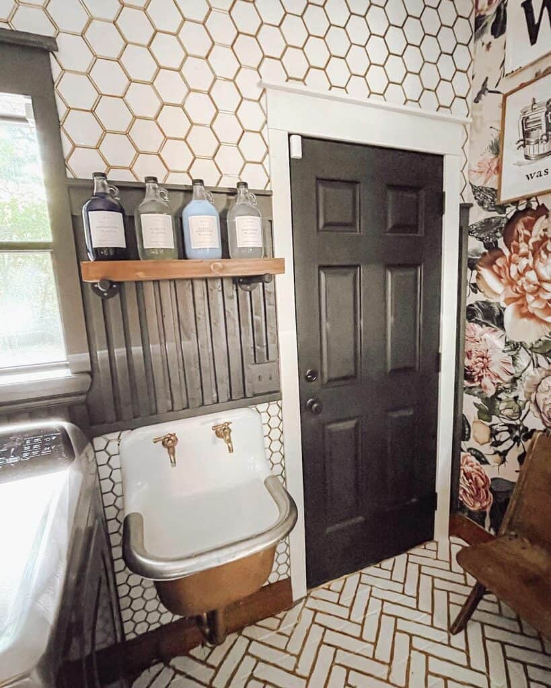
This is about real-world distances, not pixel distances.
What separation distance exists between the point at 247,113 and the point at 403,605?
7.10 feet

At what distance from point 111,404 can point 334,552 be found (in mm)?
1287

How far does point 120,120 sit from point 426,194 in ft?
4.30

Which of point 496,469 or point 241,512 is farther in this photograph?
point 496,469

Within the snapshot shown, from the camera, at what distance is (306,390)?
1.59m

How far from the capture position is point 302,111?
1381 millimetres

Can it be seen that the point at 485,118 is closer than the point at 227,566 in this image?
No

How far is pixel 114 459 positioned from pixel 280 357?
724 millimetres

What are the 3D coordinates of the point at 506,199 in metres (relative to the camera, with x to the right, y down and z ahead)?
(1.04, -0.65, 1.63)

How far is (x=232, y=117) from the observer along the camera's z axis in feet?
4.27

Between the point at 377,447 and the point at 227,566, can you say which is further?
the point at 377,447

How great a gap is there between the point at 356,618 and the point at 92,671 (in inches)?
49.3

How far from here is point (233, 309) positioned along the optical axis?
1.39 metres

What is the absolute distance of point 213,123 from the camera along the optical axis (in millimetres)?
1277

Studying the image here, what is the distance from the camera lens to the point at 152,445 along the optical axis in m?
1.26

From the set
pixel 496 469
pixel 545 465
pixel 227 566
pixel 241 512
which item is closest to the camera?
pixel 227 566

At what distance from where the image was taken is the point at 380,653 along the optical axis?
4.73 ft

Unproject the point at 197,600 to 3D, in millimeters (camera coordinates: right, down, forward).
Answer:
(-216, 710, 1004)

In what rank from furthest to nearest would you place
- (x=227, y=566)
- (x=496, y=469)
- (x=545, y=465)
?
(x=496, y=469) → (x=545, y=465) → (x=227, y=566)

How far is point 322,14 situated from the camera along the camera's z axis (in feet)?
4.50

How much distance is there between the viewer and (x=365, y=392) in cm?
172

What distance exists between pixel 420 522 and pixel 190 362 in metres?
1.56

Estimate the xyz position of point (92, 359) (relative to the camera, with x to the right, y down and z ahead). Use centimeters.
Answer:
(-61, 5, 122)
